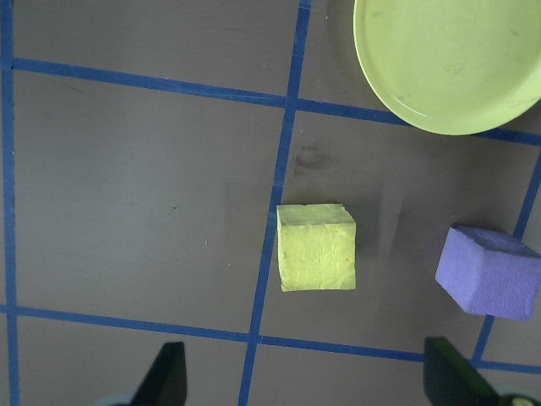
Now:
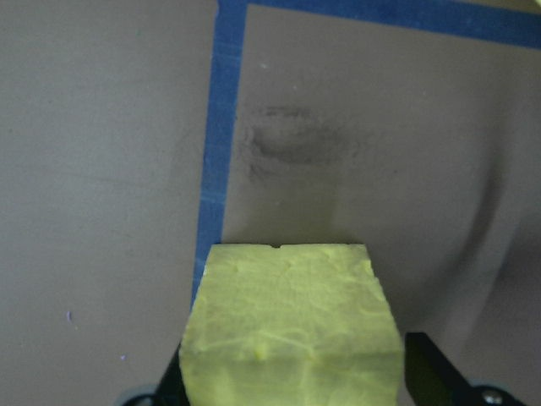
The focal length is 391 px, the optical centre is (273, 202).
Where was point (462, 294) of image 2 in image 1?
[384, 226]
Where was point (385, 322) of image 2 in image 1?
[349, 218]
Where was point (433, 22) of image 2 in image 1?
[362, 116]
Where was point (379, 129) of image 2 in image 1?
[345, 155]
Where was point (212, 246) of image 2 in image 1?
[277, 205]
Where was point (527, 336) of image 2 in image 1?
[415, 246]
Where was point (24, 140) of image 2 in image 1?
[201, 160]
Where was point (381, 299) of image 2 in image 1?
[348, 214]
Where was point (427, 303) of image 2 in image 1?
[369, 231]
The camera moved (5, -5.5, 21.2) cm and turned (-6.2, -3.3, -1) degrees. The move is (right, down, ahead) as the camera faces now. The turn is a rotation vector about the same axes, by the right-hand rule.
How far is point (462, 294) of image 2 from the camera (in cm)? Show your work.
In image 1: (384, 226)
Lens distortion: small
Without the rotation = (384, 226) rotated by (6.2, 3.3, 1) degrees = (409, 186)
Shift in y = 186 - 294 = -108 px
Pixels from centre = 186 - 202 = -16 px
Depth = (focal length · move down - pixels from centre · move ahead) / shift = (391 · (-5.5) - (-16) · 21.2) / (-108) = (-2150.5 - (-339.2)) / (-108) = -1811.3 / (-108) = 16.8 cm
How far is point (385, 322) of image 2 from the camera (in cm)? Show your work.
In image 1: (349, 218)
Lens distortion: small
Without the rotation = (349, 218) rotated by (6.2, 3.3, 1) degrees = (373, 177)
Shift in y = 177 - 322 = -145 px
Pixels from centre = 177 - 202 = -25 px
Depth = (focal length · move down - pixels from centre · move ahead) / shift = (391 · (-5.5) - (-25) · 21.2) / (-145) = (-2150.5 - (-530)) / (-145) = -1620.5 / (-145) = 11.2 cm
